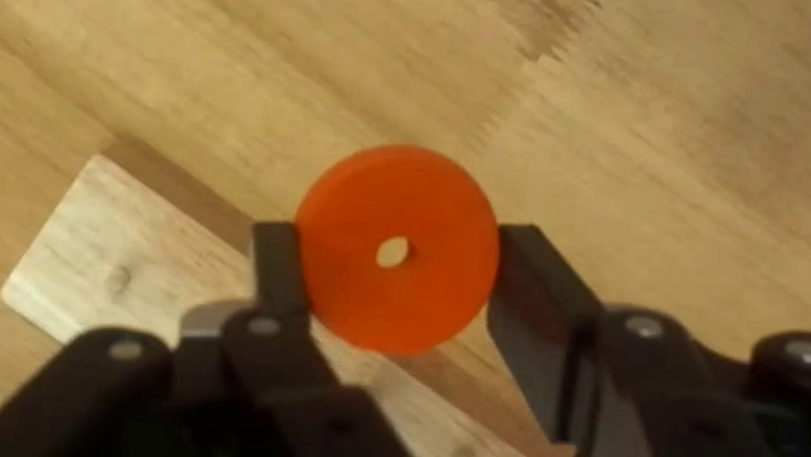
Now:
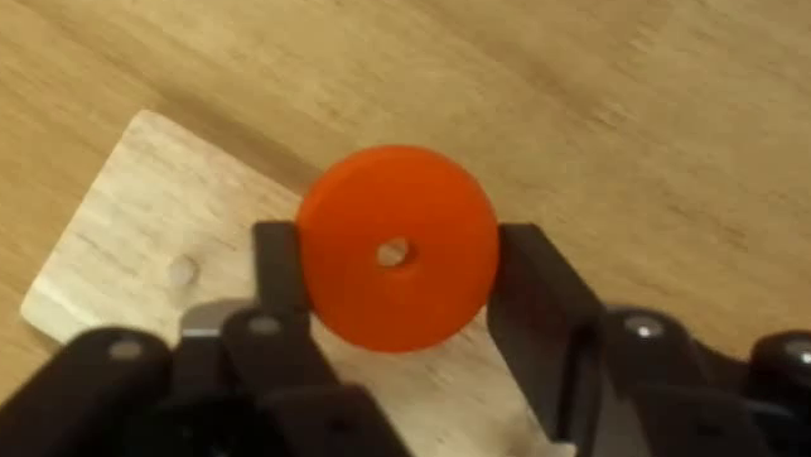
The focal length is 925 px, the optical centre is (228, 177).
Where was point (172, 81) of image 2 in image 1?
[123, 125]
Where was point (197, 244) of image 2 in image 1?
[130, 258]
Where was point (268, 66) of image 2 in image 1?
[198, 120]
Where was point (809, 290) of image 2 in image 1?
hidden
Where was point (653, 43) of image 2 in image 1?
[500, 128]
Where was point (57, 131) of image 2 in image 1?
[34, 157]
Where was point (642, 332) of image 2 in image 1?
on the gripper
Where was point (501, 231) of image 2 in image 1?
on the gripper
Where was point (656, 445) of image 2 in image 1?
on the gripper
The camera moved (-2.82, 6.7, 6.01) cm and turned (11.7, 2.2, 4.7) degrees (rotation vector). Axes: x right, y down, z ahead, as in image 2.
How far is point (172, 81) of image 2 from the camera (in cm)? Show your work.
Match in image 1: (123, 125)
Lens distortion: small
With the camera's turn undone = (123, 125) rotated by (-11.7, -2.2, -4.7) degrees = (89, 325)
Disparity in y = 325 - 81 = 244 px
Pixels from centre = 325 - 177 = 148 px
Depth = (focal length × move down - pixels from centre × move ahead) / disparity = (925 × 6.7 - 148 × 6.01) / 244 = (6197.5 - 889.48) / 244 = 5308.02 / 244 = 21.8 cm
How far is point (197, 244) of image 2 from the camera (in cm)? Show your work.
Match in image 1: (130, 258)
Lens distortion: small
With the camera's turn undone = (130, 258) rotated by (-11.7, -2.2, -4.7) degrees = (104, 465)
Disparity in y = 465 - 244 = 221 px
Pixels from centre = 465 - 177 = 288 px
Depth = (focal length × move down - pixels from centre × move ahead) / disparity = (925 × 6.7 - 288 × 6.01) / 221 = (6197.5 - 1730.88) / 221 = 4466.62 / 221 = 20.2 cm
